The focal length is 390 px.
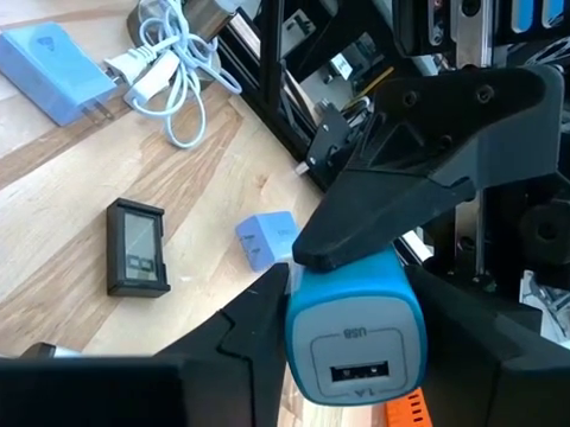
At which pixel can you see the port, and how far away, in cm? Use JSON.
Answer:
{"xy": [360, 373], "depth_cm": 8.1}

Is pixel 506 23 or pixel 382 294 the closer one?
pixel 382 294

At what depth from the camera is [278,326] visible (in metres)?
0.08

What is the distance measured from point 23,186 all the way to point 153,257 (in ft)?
0.28

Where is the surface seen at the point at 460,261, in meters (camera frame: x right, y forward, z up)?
(0.069, 0.146, -0.019)

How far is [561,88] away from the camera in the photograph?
0.315 feet

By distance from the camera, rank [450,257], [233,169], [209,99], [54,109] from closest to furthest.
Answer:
[450,257] → [54,109] → [233,169] → [209,99]

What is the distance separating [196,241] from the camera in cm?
31.3

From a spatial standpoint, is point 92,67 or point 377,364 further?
point 92,67

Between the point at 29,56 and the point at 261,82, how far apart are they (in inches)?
10.56

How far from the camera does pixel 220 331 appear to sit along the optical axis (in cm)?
6.8

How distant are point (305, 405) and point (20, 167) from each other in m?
0.27

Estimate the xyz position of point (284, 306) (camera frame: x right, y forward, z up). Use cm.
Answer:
(0.0, 8.4, -2.0)

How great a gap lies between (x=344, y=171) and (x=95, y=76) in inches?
9.63

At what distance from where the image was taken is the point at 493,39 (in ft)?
0.41

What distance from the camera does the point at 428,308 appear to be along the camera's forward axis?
82 mm

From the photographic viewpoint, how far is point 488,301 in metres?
0.12

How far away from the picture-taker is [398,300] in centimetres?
7.6
